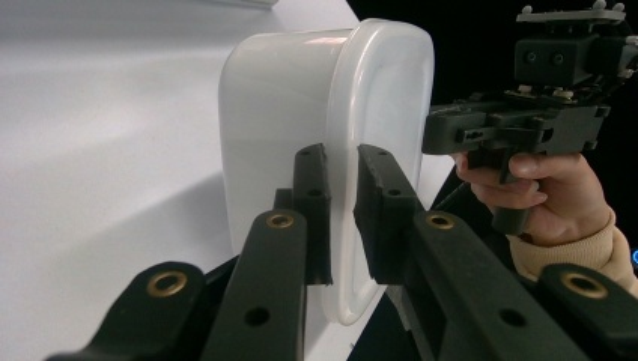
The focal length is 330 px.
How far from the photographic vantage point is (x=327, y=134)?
0.413 ft

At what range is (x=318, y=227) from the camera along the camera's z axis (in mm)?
84

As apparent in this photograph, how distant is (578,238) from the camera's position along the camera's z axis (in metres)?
0.284

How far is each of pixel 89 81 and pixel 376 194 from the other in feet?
0.601

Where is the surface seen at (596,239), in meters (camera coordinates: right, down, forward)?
(0.236, 0.050, 0.275)

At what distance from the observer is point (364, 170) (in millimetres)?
103

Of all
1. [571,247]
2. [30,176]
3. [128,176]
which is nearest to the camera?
[30,176]

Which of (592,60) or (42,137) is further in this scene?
(592,60)

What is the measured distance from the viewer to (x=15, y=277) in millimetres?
127

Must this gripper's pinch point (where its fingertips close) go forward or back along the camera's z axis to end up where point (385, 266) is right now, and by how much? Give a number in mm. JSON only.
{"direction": "back", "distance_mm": 21}

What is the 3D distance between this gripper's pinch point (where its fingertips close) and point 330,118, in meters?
0.025

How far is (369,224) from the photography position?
0.091 metres

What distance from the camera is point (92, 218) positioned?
6.04 inches

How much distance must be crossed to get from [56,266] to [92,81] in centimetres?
10.5

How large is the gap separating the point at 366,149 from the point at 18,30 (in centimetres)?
19.2

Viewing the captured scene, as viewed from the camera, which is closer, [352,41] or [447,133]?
[352,41]

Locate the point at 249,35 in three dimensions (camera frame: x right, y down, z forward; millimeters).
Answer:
(-67, -139, 310)

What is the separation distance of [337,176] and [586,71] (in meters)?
0.202

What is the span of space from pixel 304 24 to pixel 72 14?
0.262 meters

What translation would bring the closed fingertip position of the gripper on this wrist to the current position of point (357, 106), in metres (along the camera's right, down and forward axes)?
(0.010, -0.023, 0.015)

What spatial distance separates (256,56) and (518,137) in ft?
0.503

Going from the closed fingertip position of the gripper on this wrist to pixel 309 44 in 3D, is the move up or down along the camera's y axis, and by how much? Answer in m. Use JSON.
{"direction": "up", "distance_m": 0.054}

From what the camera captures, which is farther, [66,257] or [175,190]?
[175,190]

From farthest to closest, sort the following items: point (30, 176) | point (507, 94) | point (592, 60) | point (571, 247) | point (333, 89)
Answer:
1. point (571, 247)
2. point (507, 94)
3. point (592, 60)
4. point (30, 176)
5. point (333, 89)

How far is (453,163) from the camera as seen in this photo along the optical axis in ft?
1.766

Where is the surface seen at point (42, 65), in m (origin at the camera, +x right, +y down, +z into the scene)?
(-0.144, -0.060, 0.169)

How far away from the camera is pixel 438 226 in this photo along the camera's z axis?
74 mm
